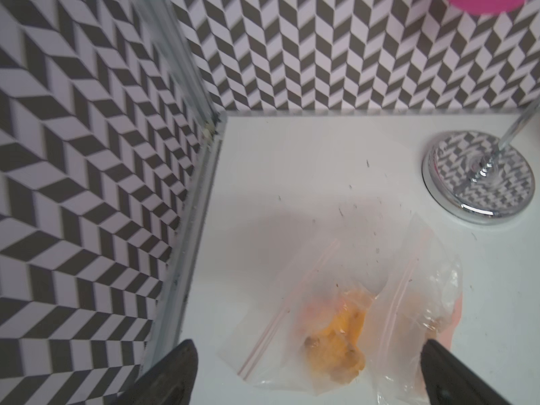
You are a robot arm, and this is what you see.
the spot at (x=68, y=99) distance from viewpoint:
0.249 metres
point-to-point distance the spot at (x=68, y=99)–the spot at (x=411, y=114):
0.490 metres
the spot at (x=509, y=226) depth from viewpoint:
0.275 metres
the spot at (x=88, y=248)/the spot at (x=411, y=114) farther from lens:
the spot at (x=411, y=114)
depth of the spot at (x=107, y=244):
0.283 metres
